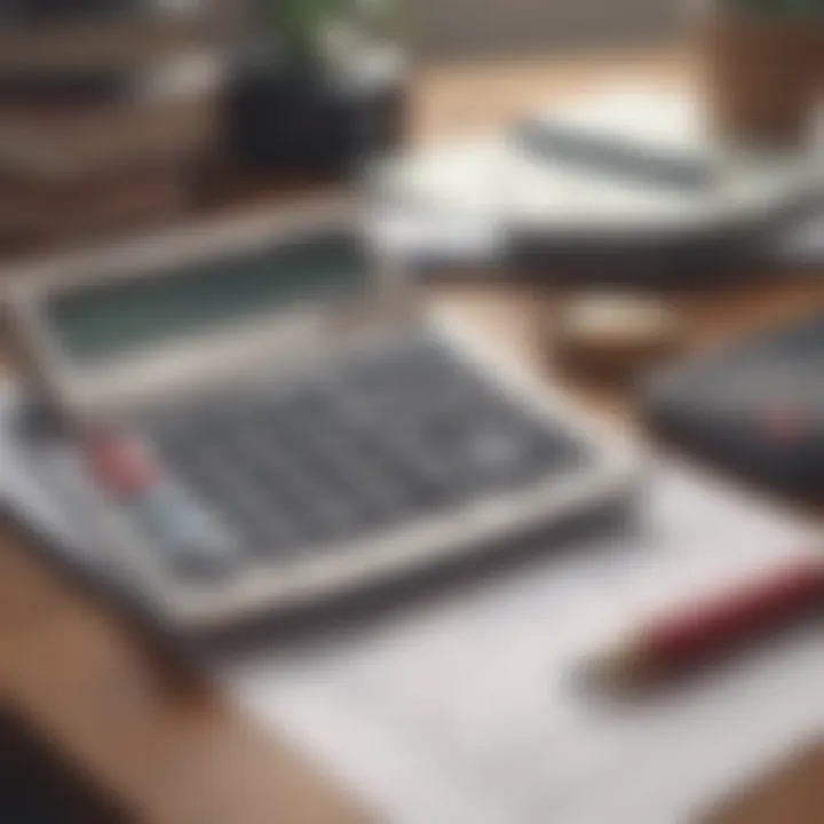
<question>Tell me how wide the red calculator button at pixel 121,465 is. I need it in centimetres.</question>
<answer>1.7 centimetres</answer>
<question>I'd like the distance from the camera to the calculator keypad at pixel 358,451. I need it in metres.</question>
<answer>0.772 metres</answer>
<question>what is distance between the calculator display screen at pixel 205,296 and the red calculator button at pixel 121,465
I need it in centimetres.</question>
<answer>8.3 centimetres</answer>
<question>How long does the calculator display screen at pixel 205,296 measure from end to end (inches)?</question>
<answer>4.0 inches</answer>
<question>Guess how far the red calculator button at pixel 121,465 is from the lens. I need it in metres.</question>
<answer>0.765 metres</answer>
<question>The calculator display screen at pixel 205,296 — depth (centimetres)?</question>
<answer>82.7 centimetres</answer>
